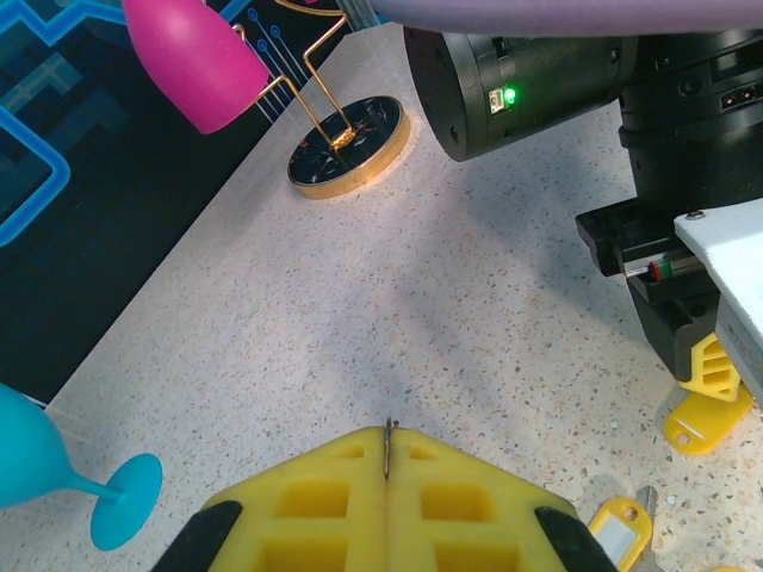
Query: Is the yellow-tagged key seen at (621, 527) to the left or right of the blue goblet in the image?
Result: right
Query: Is advancing the gripper 0.1 meters too little to take its fingertips up to the blue goblet? (yes/no)
Result: yes
